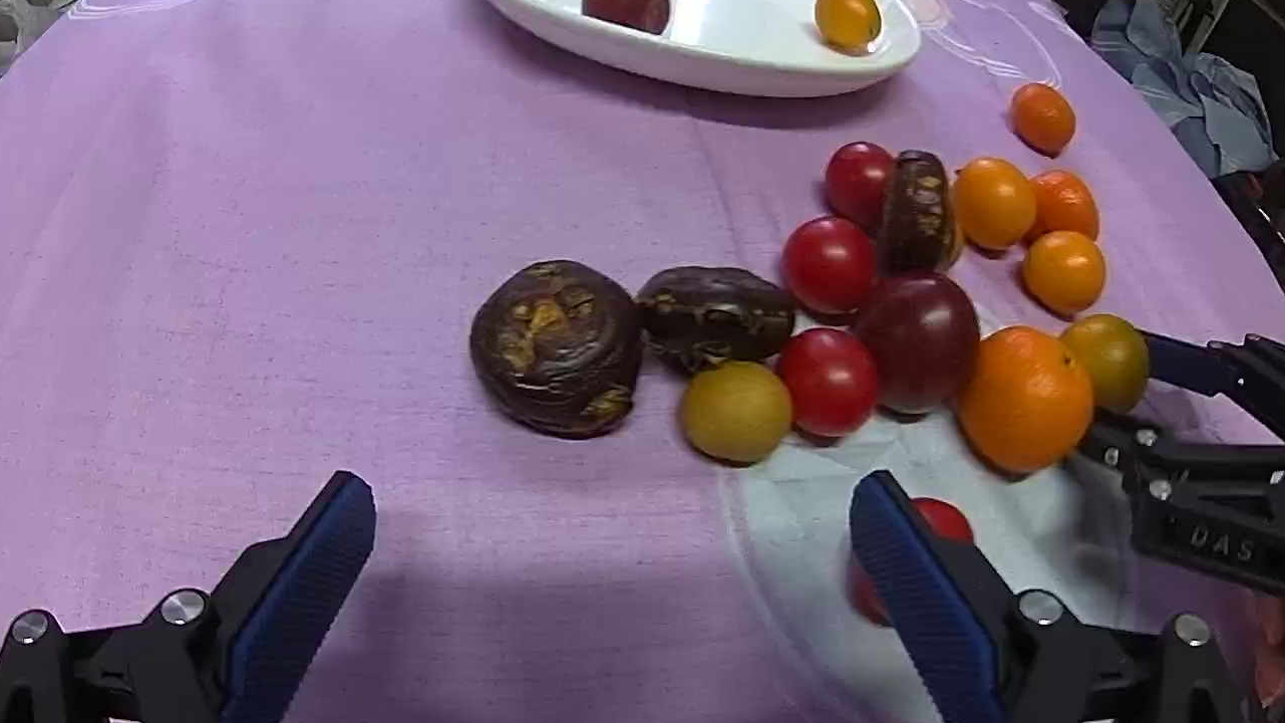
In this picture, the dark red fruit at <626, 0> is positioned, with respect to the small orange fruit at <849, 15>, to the left.
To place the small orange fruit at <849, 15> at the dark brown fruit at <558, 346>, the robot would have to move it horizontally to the left in the image.
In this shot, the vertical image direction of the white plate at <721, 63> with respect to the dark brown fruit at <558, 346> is up.
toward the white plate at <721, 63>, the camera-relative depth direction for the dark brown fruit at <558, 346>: farther
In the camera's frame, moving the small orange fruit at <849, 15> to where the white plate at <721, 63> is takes 0.09m to the left, 0.06m down and 0.07m back.
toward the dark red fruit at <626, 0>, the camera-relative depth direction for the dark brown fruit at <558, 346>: farther
